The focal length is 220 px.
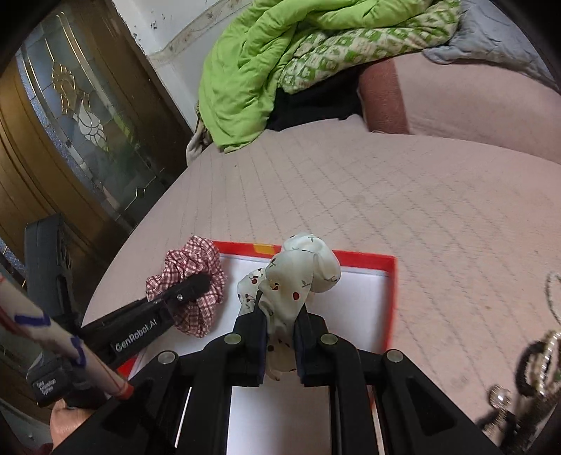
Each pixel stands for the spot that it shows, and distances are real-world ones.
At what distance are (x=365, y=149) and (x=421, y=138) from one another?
0.13 meters

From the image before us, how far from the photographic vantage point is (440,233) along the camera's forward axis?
18.8 centimetres

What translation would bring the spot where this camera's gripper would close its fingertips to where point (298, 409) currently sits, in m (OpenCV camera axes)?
(0.016, 0.095, 0.002)

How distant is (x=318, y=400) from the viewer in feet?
0.43

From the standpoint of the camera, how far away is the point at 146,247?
15.94 inches

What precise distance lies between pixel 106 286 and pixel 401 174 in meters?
0.64

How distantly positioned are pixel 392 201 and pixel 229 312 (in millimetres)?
237

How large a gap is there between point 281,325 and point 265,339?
19 millimetres

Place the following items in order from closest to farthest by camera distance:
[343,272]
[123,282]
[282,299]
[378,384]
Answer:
[378,384] → [282,299] → [343,272] → [123,282]

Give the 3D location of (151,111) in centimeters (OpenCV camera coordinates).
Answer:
(-58.5, -61.3, 74.5)

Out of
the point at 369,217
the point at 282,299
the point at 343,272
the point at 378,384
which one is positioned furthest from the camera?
the point at 369,217

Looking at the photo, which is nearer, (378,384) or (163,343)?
(378,384)

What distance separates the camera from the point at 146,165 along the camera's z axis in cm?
80.1

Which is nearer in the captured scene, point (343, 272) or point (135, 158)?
point (343, 272)

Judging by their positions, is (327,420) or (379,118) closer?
(327,420)

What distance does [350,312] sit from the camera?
6.85 inches

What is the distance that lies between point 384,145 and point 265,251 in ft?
1.00

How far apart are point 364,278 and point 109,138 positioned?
1.01 metres

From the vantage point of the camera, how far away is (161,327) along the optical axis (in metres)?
0.12

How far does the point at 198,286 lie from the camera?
178 mm

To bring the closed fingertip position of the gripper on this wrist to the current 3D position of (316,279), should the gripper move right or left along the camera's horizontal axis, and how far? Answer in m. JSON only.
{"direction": "right", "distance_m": 0.020}

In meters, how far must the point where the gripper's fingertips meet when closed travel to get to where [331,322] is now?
0.07

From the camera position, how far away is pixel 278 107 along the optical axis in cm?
49.4

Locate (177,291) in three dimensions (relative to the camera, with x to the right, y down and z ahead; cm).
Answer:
(-7.5, 3.8, 14.9)

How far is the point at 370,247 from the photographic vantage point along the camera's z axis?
216 mm

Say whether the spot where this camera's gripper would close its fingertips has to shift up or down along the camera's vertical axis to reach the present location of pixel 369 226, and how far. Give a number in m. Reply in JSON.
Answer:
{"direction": "up", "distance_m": 0.054}

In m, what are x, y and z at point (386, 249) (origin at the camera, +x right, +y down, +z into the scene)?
(0.115, 0.008, 0.206)
